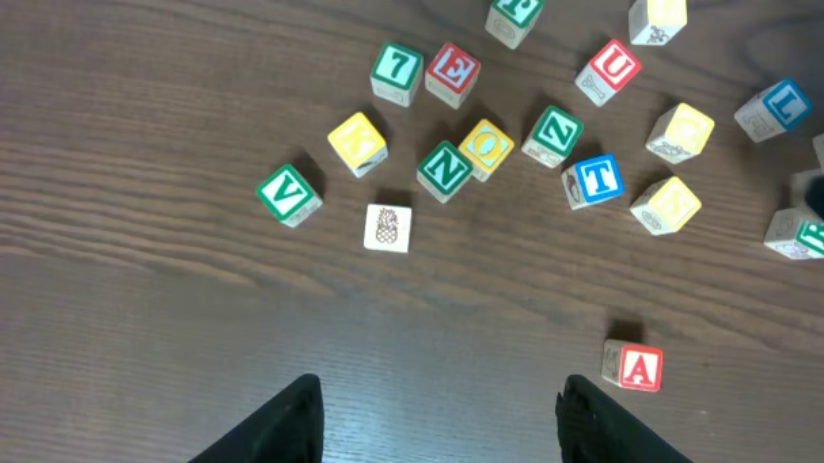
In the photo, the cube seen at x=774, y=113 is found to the right of the gripper.
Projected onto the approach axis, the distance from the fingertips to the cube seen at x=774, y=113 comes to 265 mm.
